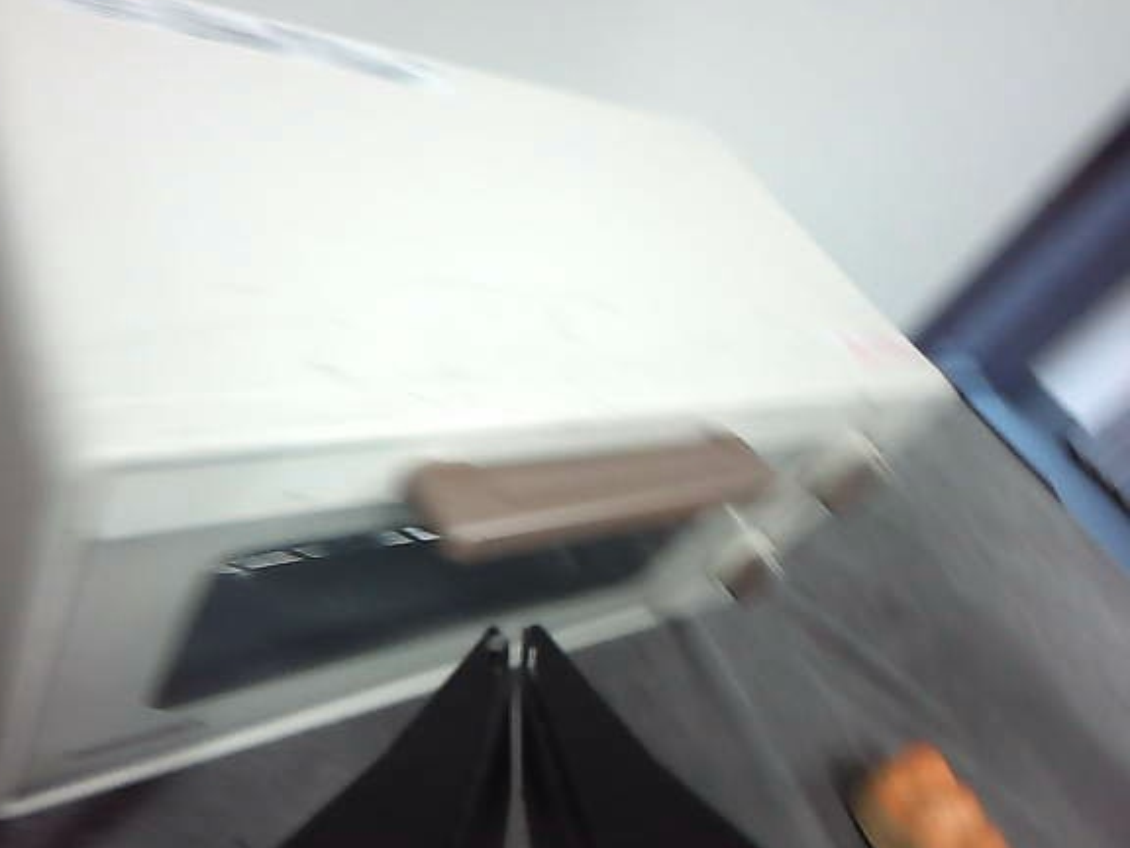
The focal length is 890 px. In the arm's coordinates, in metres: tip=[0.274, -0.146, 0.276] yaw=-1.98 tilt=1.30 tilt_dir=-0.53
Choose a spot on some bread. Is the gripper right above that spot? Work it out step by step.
Bread: pixel (938, 825)
Going straight down, the gripper lands at: (415, 818)
Gap right in the picture ≈ 0.321 m
Gap up in the picture ≈ 0.159 m
Picture right, in the arm's axes = (cos(yaw), sin(yaw)) = (cos(-1.98), sin(-1.98)) = (-0.398, -0.917)
Picture up, in the arm's axes = (-sin(yaw), cos(yaw)) = (0.917, -0.398)
Move = gap right × picture right + gap up × picture up = 0.321 × (-0.398, -0.917) + 0.159 × (0.917, -0.398) = (0.018, -0.358) m
New position = tip + move = (0.274, -0.146) + (0.018, -0.358) = (0.292, -0.504) m
Length of the move = √(0.018² + (-0.358)²) = 0.358 m
Lined up (within 0.02 m)? 0.358 ≥ 0.02, so no
